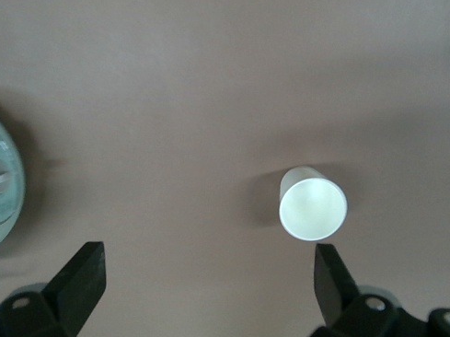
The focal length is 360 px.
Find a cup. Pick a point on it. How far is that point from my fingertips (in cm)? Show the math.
Where the fingertips would meet: pixel (209, 262), depth ≈ 16.4 cm
Cup: pixel (317, 205), depth ≈ 43.0 cm
Forward = object depth - fingertip depth = 43.0 - 16.4 = 26.6 cm
Right of the fingertips ≈ 11.4 cm
Down from the fingertips ≈ 3.2 cm
Distance = √(forward² + right² + down²) = √(26.6² + 11.4² + 3.2²) = 29.1 cm
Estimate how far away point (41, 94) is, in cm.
47.9
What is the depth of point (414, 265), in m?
0.512
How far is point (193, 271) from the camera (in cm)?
52.3
